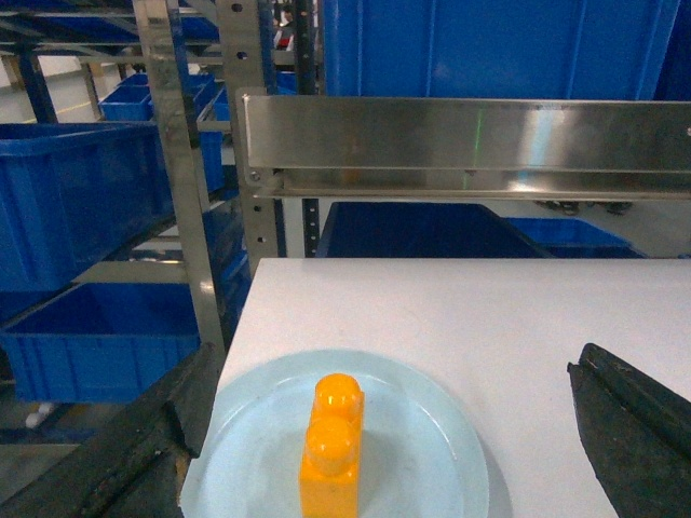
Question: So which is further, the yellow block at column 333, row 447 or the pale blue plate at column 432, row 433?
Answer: the pale blue plate

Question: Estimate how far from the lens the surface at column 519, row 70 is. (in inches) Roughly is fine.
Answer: 16 inches

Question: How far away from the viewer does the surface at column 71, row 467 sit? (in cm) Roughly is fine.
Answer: 7 centimetres

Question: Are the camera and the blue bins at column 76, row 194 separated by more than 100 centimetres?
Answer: no

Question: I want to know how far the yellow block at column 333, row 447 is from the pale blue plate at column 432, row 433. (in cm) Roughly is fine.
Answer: 9 centimetres

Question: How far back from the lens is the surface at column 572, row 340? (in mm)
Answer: 375 millimetres

